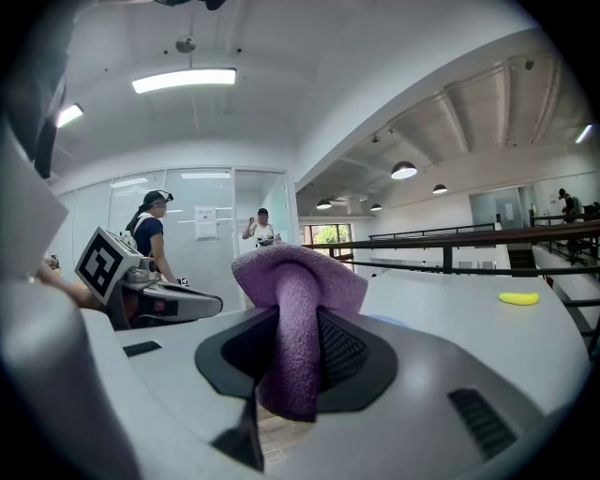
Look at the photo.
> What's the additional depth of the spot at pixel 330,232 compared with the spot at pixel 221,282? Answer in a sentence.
The depth of the spot at pixel 330,232 minus the depth of the spot at pixel 221,282 comes out to 4.81 m.
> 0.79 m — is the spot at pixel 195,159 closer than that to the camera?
No
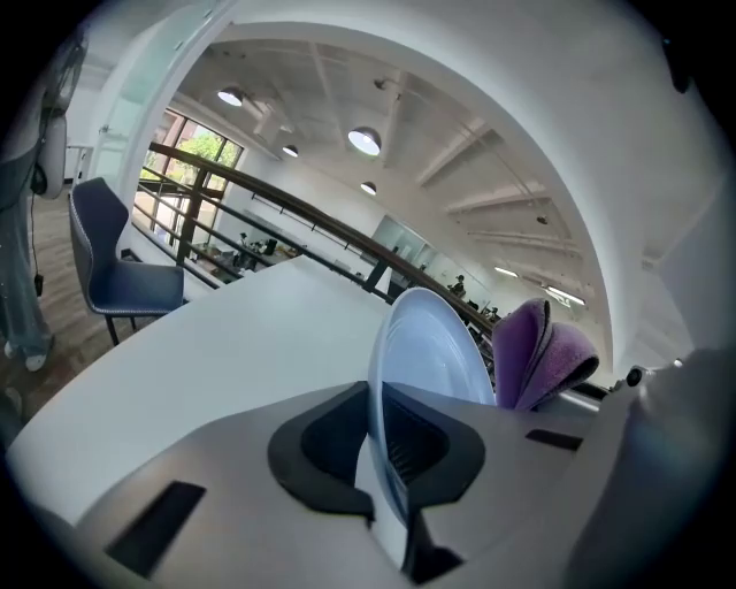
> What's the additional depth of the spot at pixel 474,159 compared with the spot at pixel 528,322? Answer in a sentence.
The depth of the spot at pixel 474,159 minus the depth of the spot at pixel 528,322 comes out to 2.83 m.
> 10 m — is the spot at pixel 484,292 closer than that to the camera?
Yes
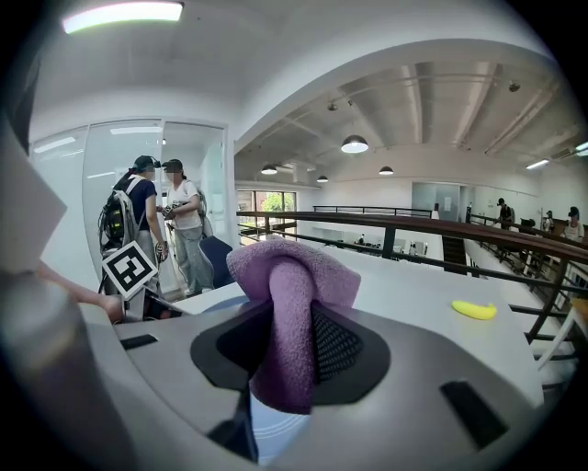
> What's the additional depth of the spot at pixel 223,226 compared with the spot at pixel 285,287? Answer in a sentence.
The depth of the spot at pixel 223,226 minus the depth of the spot at pixel 285,287 comes out to 2.14 m.
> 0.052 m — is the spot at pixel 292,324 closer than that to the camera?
No
